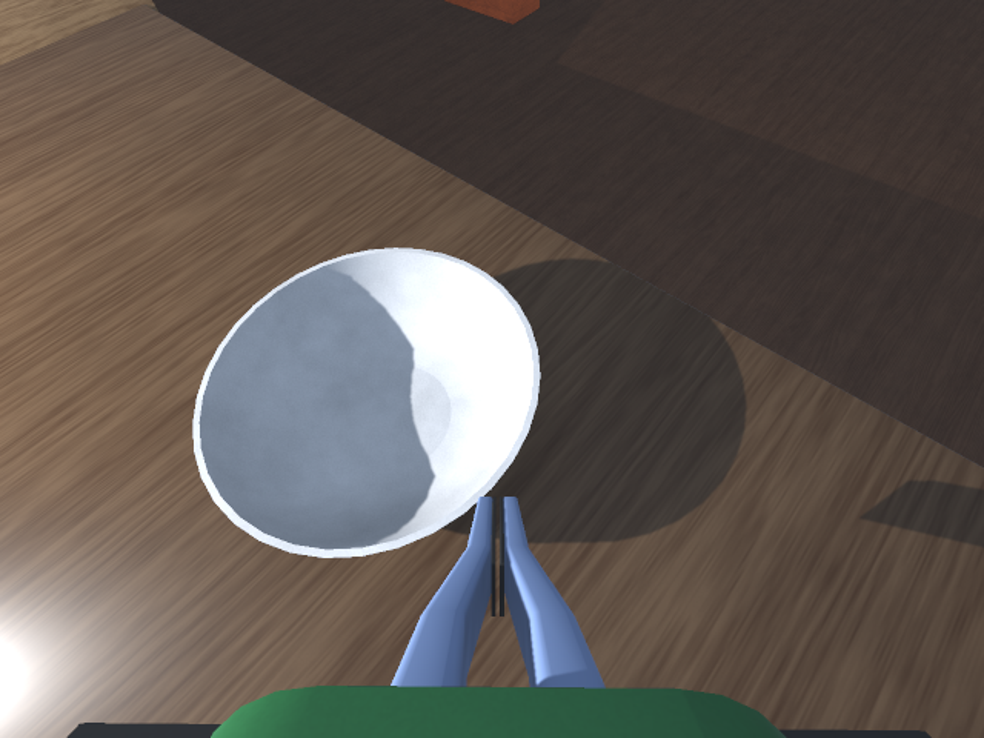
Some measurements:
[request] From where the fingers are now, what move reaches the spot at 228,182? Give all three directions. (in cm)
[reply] 22.4 to the left / 15.2 up / 26.5 forward
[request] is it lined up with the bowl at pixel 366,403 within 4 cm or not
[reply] no
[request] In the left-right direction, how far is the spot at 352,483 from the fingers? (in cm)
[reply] 7.4 to the left
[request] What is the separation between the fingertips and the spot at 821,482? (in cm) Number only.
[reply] 17.4
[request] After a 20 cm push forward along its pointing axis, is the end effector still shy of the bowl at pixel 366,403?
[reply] no
